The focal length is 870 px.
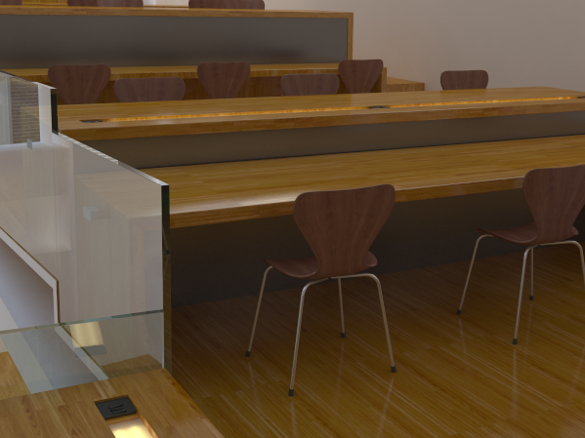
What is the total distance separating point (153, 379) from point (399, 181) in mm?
1328

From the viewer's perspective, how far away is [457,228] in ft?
14.3

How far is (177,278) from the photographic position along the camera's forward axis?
3724mm

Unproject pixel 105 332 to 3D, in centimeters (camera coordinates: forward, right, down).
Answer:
(253, -53, 32)

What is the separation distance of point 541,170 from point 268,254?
1289 mm

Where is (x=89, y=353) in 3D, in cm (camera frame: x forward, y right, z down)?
(253, -57, 38)

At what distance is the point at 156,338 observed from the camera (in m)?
2.59

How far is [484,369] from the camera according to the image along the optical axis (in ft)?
10.3

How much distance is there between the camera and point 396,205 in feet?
13.6

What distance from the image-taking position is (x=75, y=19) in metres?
6.09

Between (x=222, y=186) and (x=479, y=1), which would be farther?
(x=479, y=1)

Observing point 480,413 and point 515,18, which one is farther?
point 515,18

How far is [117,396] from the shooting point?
7.97 feet

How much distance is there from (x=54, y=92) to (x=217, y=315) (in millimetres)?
1114

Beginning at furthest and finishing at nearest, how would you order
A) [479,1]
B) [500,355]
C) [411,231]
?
[479,1] > [411,231] > [500,355]

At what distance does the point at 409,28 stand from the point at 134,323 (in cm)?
566

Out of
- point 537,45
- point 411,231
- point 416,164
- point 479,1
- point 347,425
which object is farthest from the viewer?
point 479,1

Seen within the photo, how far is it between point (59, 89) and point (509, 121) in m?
2.80

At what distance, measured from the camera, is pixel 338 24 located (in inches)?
276

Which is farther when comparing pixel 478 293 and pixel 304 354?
pixel 478 293

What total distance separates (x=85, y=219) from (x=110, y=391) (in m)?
0.86

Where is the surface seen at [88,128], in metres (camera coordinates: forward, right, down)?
(3.45, -0.80, -0.36)

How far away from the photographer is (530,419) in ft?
9.09
